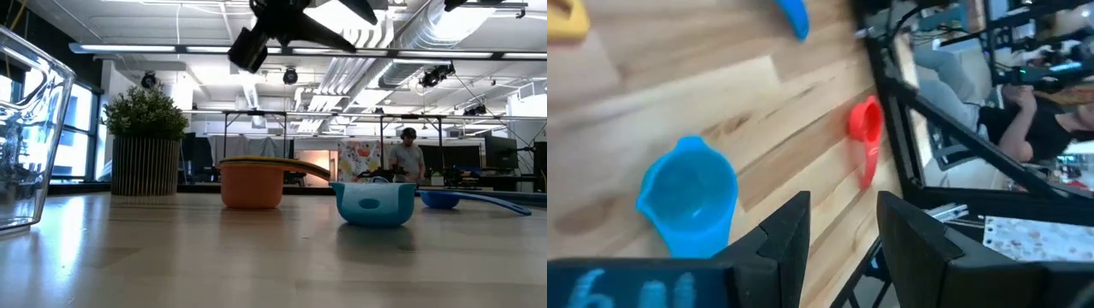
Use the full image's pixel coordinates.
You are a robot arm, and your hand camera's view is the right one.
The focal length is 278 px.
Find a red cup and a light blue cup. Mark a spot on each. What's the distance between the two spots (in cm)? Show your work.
Red cup: pixel (865, 131), depth ≈ 40.1 cm
Light blue cup: pixel (689, 201), depth ≈ 21.8 cm
Difference in the image plane ≈ 18.1 cm
Depth difference = 40.1 - 21.8 = 18.3 cm
Straight-line distance = √(difference in the image plane² + depth difference²) = √(18.1² + 18.3²) = 25.7 cm
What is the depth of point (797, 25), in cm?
31.3
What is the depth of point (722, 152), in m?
0.25
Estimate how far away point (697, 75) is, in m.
0.24
